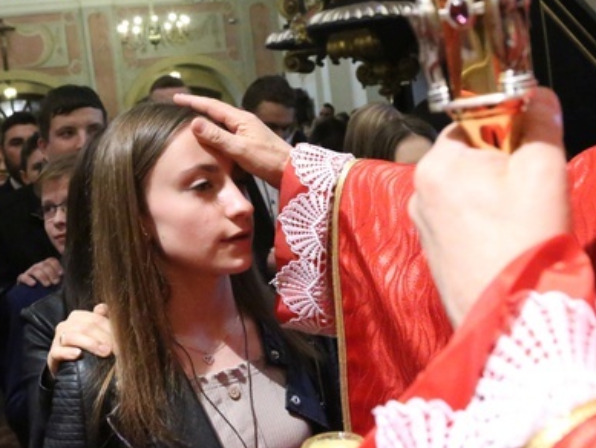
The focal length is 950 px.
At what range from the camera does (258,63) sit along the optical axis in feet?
52.2

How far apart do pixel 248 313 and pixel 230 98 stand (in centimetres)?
1460

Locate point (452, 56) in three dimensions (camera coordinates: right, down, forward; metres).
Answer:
(0.15, -0.17, 0.94)

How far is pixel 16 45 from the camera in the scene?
1541 cm

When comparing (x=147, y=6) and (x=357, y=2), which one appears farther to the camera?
(x=147, y=6)

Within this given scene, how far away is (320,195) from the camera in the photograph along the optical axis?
5.68ft

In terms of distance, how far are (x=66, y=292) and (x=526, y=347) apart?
4.96 ft

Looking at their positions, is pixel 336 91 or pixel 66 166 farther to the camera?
pixel 336 91

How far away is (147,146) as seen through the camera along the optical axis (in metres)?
1.91

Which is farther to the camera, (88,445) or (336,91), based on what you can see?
(336,91)

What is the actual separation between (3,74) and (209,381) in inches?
568

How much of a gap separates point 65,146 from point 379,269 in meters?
1.96

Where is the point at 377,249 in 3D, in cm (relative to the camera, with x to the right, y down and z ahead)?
(14, 4, 166)

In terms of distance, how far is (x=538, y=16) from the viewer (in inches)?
153

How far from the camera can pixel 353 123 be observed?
337 centimetres

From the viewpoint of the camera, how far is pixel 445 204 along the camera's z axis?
0.91 metres

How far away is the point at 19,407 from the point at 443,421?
6.73ft

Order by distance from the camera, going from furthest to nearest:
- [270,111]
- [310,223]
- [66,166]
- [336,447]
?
[270,111] → [66,166] → [310,223] → [336,447]

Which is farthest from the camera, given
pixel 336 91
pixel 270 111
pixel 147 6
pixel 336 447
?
pixel 147 6

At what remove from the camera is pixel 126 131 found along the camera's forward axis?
194 cm

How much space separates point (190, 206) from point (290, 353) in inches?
16.5

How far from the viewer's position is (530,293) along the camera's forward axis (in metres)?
0.83

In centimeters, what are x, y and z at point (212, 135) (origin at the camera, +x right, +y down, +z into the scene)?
(-17, -17, 185)
